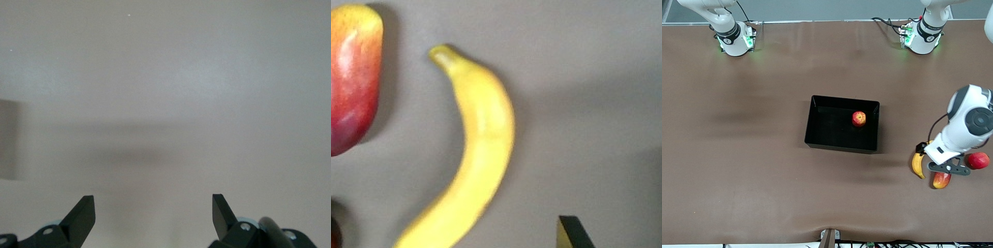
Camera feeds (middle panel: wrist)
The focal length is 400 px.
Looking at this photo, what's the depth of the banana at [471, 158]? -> 304 millimetres
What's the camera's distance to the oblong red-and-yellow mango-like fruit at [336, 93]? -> 277 millimetres
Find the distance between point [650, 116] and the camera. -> 331 millimetres
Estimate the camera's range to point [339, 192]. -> 354 millimetres
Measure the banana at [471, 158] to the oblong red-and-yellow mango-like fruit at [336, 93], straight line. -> 109 millimetres
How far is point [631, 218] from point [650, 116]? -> 88 millimetres
